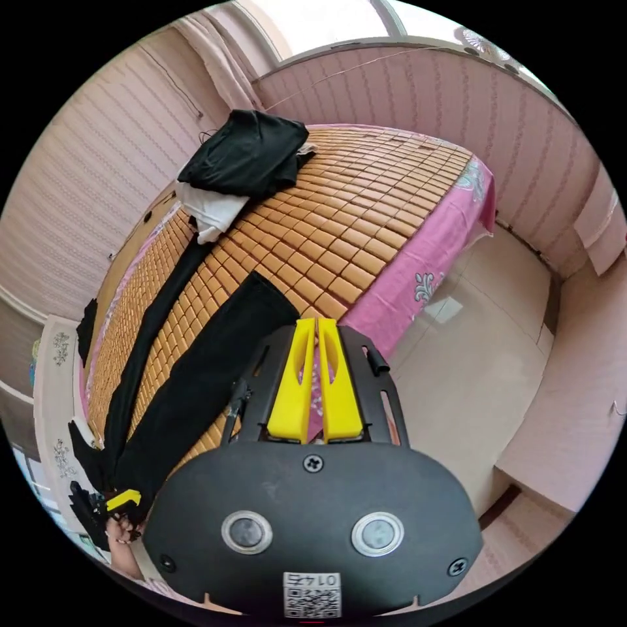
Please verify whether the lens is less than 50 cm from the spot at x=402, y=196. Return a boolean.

True

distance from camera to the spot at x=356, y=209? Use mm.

270 mm.

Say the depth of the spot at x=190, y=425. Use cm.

24.2 cm.

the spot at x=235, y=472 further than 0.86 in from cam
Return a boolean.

True

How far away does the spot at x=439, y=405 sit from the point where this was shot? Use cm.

59.4 cm.

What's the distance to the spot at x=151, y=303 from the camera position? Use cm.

39.7 cm.

